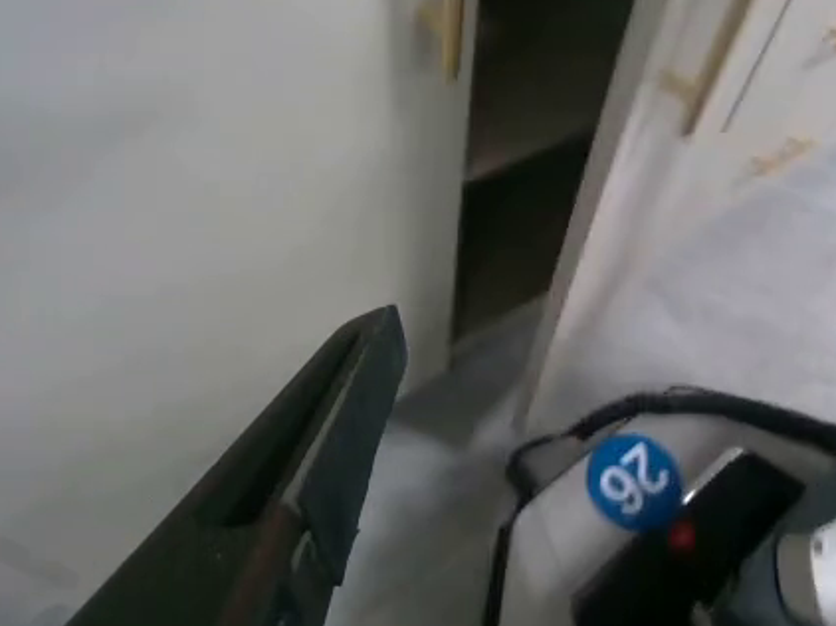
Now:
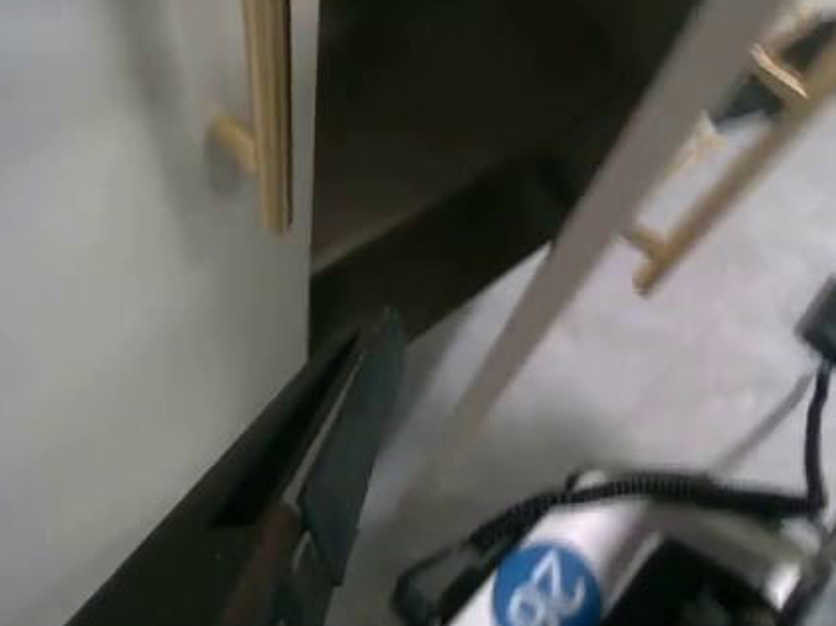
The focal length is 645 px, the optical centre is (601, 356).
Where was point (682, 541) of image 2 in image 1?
[757, 456]
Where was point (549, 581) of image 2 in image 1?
[637, 465]
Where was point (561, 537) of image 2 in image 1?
[650, 435]
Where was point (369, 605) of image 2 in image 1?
[488, 516]
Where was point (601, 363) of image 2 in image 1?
[703, 344]
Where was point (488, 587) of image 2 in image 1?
[583, 464]
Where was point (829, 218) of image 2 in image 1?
out of view
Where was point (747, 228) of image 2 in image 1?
out of view
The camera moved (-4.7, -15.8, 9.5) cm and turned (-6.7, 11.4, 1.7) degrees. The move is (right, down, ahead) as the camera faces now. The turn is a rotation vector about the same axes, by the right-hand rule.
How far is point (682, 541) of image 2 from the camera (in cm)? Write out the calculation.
Same point in image 1: (757, 456)
Lens distortion: small
With the camera's turn undone = (757, 456) rotated by (6.7, -11.4, -1.7) degrees = (626, 375)
Disparity in y = 375 − 541 = -166 px
Pixels from centre = 375 − 356 = 19 px
Depth = (focal length × move down − pixels from centre × move ahead) ÷ disparity = (645 × (-15.8) − 19 × 9.5) ÷ (-166) = (-10191 − 180.5) ÷ (-166) = -10371.5 ÷ (-166) = 62.5 cm
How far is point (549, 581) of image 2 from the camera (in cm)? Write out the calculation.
Same point in image 1: (637, 465)
Lens distortion: small
With the camera's turn undone = (637, 465) rotated by (6.7, -11.4, -1.7) degrees = (510, 390)
Disparity in y = 390 − 581 = -191 px
Pixels from centre = 390 − 356 = 34 px
Depth = (focal length × move down − pixels from centre × move ahead) ÷ disparity = (645 × (-15.8) − 34 × 9.5) ÷ (-191) = (-10191 − 323) ÷ (-191) = -10514 ÷ (-191) = 55.0 cm
